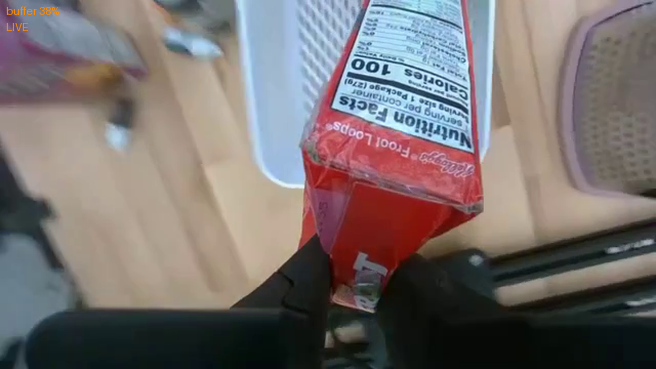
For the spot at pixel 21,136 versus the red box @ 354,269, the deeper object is the spot at pixel 21,136.
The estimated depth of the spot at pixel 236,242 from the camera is 0.337 m.
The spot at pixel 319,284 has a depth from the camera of 0.071 m.
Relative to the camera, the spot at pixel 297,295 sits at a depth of 0.064 m.
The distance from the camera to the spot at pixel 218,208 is 0.330 m.
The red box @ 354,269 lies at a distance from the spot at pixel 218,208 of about 0.269 m.
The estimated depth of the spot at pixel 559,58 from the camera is 0.270 m.
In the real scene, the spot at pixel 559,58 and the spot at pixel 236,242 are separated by 0.331 m, point to point.
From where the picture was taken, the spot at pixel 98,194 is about 0.340 m away.
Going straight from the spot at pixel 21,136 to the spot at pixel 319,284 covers 0.409 m.
